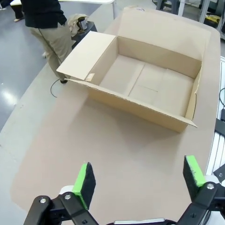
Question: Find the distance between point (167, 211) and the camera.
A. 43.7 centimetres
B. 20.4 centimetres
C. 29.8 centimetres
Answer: A.

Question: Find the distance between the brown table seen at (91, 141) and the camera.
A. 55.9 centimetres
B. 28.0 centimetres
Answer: A.

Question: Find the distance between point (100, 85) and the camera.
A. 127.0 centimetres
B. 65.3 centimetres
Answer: B.

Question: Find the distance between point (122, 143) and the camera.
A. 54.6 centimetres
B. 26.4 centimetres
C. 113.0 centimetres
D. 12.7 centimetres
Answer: A.

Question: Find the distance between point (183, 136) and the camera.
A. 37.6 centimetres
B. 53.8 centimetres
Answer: B.

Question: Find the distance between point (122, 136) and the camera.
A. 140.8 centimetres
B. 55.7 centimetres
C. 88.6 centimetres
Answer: B.

